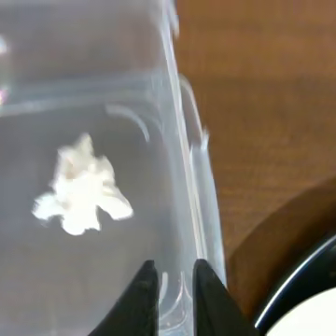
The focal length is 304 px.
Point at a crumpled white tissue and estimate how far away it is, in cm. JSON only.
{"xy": [82, 186], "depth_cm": 21.4}
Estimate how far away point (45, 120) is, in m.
0.228
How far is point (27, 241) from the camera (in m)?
0.213
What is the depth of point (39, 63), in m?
0.235
